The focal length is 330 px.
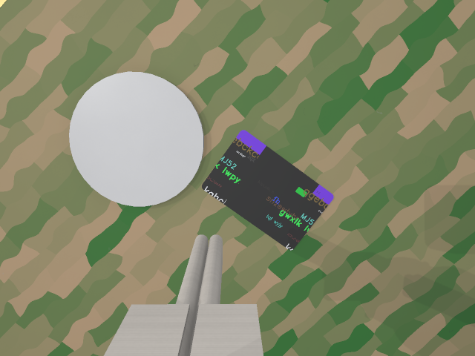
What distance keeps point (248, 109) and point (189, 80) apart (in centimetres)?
4.6

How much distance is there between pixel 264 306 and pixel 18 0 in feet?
0.93

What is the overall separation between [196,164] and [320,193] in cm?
9.4

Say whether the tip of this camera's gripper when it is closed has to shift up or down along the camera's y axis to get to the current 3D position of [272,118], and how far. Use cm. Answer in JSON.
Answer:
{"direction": "up", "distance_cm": 7.7}

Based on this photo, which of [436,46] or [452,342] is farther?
[452,342]

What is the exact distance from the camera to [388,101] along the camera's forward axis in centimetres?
23.6

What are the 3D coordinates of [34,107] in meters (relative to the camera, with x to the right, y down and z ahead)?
(-0.146, -0.051, 0.236)

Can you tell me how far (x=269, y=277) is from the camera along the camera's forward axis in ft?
0.84

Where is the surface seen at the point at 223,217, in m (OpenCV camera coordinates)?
(-0.011, 0.030, 0.249)

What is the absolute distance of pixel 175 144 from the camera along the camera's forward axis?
0.24 meters

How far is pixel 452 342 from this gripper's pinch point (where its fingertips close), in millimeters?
242

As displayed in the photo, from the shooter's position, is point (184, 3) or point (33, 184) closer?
point (184, 3)

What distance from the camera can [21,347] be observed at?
0.27 metres

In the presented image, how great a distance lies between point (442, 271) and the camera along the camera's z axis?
0.840 feet

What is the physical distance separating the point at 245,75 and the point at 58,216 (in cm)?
17.5

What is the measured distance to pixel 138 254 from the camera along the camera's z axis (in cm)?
25.4

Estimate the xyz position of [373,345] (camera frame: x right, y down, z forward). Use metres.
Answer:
(0.111, 0.136, 0.266)

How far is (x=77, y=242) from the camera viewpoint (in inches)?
9.93

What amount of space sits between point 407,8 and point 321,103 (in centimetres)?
8.6

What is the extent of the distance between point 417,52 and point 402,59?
0.46 inches

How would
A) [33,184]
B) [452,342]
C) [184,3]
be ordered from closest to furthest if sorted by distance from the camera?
[184,3] < [33,184] < [452,342]

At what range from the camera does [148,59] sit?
0.758 feet

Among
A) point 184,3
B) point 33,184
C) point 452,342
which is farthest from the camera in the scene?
point 452,342

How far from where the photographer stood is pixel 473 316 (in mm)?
262

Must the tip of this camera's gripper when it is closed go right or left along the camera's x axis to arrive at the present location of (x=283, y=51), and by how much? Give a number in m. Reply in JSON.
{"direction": "right", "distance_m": 0.046}

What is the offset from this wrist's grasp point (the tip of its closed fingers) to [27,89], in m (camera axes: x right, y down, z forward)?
(-0.137, -0.098, 0.085)
